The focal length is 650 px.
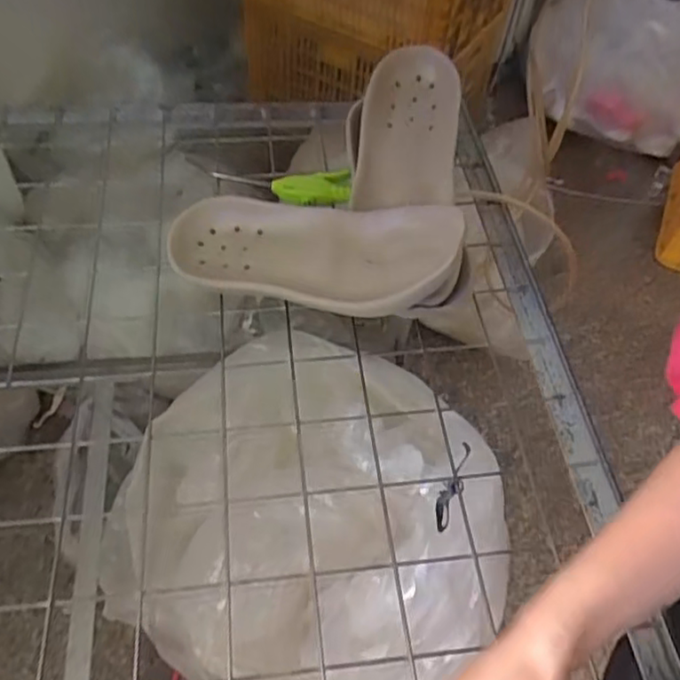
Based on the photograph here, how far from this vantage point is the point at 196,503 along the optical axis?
3.339 ft

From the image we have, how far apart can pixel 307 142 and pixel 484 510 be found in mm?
537

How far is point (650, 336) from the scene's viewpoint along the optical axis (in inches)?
63.48

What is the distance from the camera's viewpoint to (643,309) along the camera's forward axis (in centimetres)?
165.1

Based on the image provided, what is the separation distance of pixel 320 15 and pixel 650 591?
5.782ft

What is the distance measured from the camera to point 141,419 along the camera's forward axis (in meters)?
1.41

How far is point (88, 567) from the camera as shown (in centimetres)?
107.4

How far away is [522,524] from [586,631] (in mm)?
1037

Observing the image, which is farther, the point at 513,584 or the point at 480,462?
the point at 513,584

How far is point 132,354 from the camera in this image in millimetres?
1317

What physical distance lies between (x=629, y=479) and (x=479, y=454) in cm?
69.4

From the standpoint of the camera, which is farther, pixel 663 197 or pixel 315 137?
pixel 663 197

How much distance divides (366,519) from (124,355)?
0.71 metres

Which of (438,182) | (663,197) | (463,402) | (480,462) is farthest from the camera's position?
(663,197)

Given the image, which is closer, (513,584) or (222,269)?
(222,269)

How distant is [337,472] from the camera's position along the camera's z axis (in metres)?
0.88

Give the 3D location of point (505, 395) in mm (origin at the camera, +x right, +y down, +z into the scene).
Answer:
(381, 128, 1501)

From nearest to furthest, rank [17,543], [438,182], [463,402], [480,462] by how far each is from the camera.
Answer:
[438,182], [480,462], [17,543], [463,402]

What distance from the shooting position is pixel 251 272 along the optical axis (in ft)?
2.07

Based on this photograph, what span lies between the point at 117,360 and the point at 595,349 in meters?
1.09

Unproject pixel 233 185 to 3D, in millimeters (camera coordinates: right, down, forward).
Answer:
(-124, -181, 764)

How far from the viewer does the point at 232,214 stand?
65.9 cm

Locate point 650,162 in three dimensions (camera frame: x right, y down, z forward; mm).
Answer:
(894, -513, 1880)
